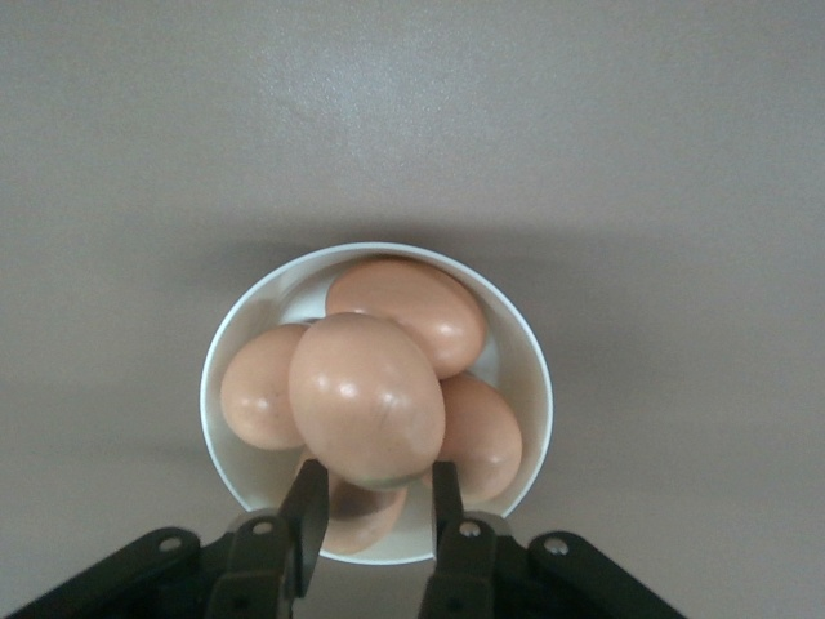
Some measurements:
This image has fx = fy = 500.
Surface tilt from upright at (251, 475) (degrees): 36 degrees
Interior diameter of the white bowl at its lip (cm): 11 cm
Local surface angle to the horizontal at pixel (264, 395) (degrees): 25 degrees
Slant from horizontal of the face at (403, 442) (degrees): 24 degrees
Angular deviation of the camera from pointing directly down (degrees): 15 degrees
